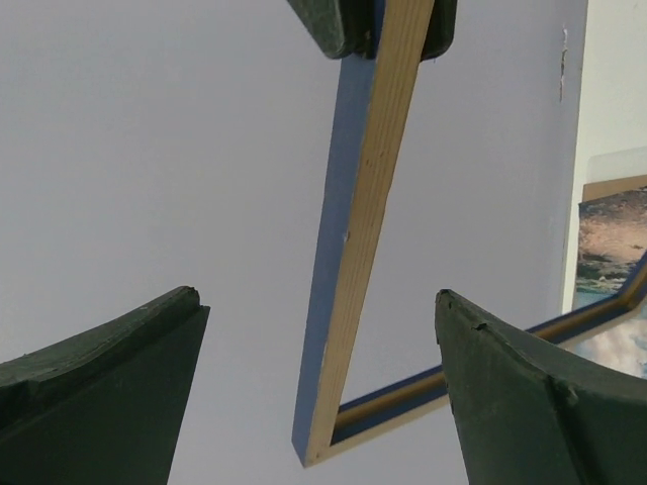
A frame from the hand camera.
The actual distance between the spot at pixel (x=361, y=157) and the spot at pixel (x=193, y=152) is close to 45.9cm.
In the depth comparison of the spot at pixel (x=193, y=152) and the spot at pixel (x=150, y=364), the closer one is the spot at pixel (x=150, y=364).
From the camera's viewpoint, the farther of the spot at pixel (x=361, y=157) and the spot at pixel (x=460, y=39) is the spot at pixel (x=460, y=39).
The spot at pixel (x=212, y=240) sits 56.1cm from the camera.
